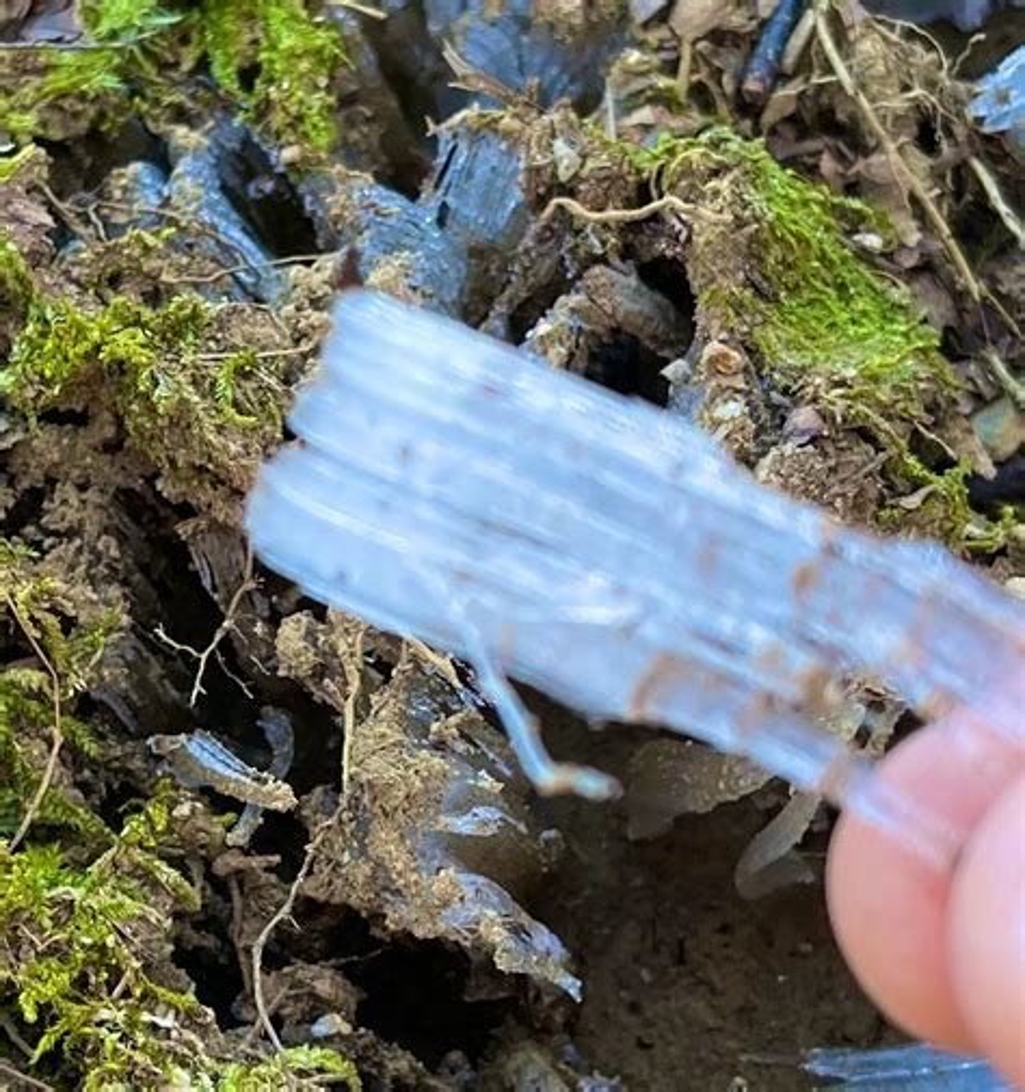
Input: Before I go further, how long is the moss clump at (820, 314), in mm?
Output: It measures roughly 36 millimeters.
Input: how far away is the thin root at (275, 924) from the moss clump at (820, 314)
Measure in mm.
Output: approx 59 millimeters
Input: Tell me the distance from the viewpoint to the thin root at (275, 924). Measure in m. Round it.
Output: About 0.15 meters.
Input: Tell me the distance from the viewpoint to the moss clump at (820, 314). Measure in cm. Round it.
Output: 17 centimeters, roughly.
